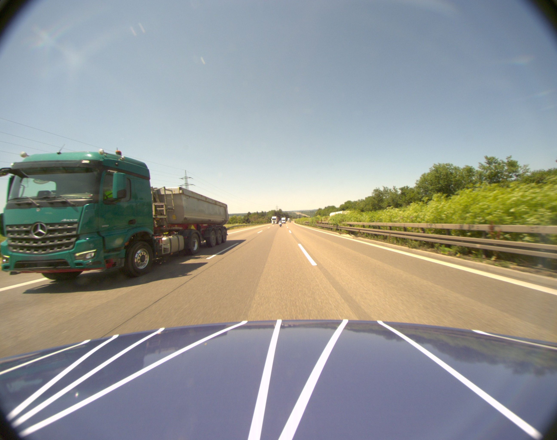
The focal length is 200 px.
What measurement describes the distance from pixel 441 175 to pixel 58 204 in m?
49.7

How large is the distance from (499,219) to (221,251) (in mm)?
11810

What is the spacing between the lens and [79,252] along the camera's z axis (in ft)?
15.1

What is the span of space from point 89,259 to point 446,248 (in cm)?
1124

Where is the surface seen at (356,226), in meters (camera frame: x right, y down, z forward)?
(6.93, 0.36, 17.67)

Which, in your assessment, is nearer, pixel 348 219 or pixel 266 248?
pixel 266 248

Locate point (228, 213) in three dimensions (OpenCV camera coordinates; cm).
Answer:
(-421, -74, 1596)

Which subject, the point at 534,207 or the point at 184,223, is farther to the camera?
the point at 184,223

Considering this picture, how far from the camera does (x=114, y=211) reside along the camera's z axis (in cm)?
518

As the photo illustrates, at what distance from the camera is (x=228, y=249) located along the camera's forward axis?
11.8 metres

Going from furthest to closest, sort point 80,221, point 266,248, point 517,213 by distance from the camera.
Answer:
point 266,248 → point 517,213 → point 80,221

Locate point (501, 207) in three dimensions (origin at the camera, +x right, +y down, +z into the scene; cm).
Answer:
(691, -46, 610)

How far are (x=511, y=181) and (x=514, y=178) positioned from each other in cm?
140

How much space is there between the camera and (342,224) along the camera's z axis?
1913 centimetres

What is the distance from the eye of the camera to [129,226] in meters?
5.64

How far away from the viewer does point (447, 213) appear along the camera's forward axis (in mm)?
7684

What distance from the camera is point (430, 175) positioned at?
40.4 meters

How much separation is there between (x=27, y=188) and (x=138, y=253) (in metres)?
3.00

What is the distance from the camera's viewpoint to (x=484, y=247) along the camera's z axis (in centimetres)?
580

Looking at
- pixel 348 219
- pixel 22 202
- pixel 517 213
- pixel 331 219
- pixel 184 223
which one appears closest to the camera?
pixel 22 202

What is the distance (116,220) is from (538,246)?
422 inches

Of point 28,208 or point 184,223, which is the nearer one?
point 28,208

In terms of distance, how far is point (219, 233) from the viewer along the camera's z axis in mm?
13595
